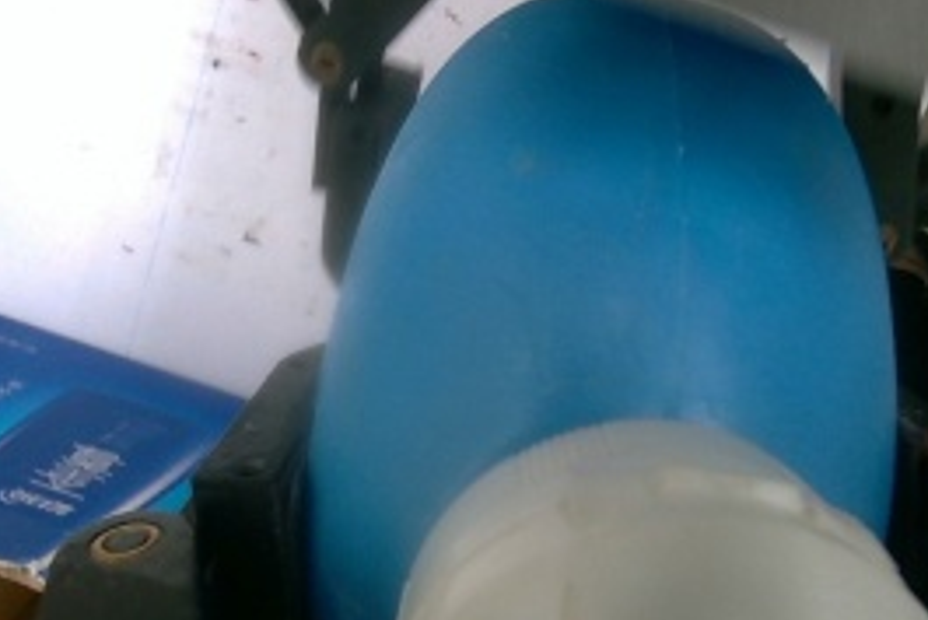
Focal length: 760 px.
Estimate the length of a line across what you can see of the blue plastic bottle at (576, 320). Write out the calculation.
True span ≈ 6.1 cm
Opposite edges: (317, 429), (866, 199)
Span in the image = √((866 - 317)² + (429 - 199)²) = 595 px
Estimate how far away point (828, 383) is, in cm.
7.3
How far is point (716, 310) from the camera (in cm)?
6.9
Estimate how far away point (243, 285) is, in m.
0.354
